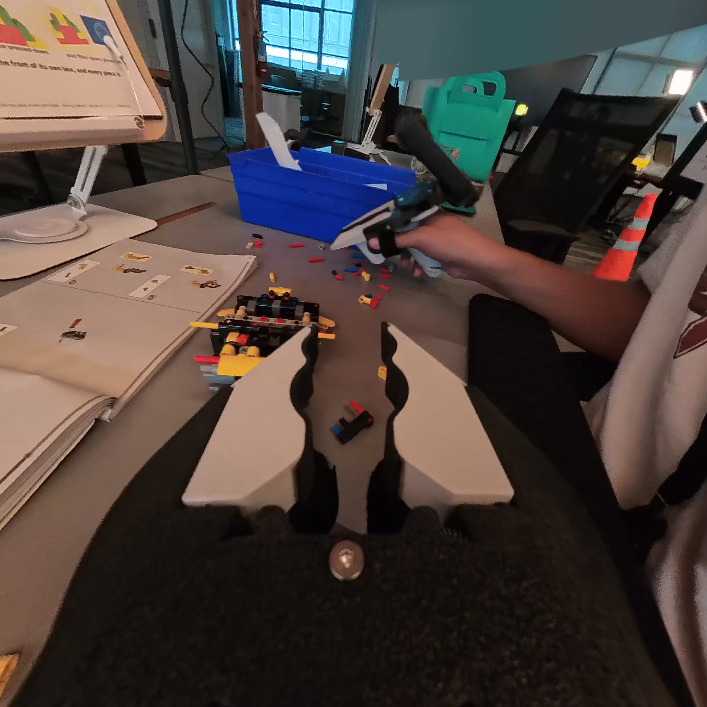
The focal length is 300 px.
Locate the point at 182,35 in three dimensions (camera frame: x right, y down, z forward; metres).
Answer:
(-2.281, -4.249, 3.963)

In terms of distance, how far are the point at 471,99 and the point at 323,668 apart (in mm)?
1442

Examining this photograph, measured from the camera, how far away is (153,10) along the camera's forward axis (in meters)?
3.54

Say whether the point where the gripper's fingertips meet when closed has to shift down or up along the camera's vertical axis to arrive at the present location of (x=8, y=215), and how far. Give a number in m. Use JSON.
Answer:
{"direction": "up", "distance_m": 0.179}

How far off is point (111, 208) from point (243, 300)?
39.1 cm

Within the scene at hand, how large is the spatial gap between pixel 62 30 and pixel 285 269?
330 millimetres

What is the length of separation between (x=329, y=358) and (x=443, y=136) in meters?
1.23

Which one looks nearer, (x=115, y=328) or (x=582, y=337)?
(x=115, y=328)

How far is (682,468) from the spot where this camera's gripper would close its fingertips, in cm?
24.0

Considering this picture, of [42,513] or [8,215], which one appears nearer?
[42,513]

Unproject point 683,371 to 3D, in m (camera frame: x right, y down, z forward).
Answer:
(0.240, 0.013, 0.215)

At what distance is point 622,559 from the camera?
0.17 meters

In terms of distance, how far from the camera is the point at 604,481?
0.21m

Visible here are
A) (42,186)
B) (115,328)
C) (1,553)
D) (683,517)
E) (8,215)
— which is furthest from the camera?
(42,186)

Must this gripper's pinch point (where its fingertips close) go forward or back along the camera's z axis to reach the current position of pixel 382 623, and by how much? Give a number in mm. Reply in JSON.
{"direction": "back", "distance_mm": 110}

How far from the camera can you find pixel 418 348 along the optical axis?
113mm

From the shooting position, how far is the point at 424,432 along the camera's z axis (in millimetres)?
78

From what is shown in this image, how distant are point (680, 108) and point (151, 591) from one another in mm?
7457

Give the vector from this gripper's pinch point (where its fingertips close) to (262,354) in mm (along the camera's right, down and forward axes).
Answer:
(-79, 16, 106)

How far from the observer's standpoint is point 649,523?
0.656ft

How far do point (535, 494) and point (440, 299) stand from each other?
38.0 cm

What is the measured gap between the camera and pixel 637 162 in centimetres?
349.5

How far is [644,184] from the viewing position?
3.39 metres

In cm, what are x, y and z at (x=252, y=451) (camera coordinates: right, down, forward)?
(-2.5, 2.4, 7.3)

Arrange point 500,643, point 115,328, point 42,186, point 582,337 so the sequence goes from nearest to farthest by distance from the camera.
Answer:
point 500,643 < point 115,328 < point 582,337 < point 42,186

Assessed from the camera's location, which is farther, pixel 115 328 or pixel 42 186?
pixel 42 186

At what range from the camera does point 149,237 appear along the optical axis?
0.44 m
